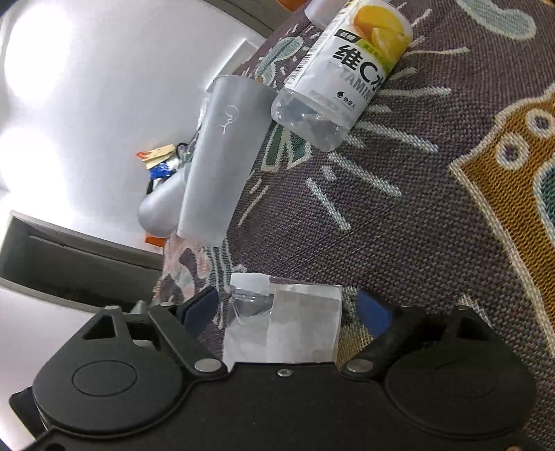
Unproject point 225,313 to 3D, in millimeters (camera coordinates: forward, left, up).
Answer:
(258, 62, -88)

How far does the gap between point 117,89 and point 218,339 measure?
72.47 inches

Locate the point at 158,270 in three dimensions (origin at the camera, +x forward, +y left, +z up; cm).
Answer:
(272.5, 146.3, -47.0)

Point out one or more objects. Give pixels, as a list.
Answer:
- white paper label (288,323)

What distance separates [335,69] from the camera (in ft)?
0.475

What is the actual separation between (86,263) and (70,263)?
0.189 m

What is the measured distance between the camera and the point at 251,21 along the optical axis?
1184 millimetres

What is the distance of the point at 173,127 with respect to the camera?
1689mm

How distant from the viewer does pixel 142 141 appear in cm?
170.1

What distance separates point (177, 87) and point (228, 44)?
1.490 ft

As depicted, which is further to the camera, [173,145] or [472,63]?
[173,145]

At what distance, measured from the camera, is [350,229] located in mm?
171

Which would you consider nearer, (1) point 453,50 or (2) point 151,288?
(1) point 453,50

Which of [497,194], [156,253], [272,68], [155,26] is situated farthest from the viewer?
[156,253]

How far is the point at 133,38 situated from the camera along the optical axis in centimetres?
105.8

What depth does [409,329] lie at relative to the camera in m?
0.072

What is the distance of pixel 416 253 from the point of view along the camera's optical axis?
0.131 meters

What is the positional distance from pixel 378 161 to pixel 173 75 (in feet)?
5.683
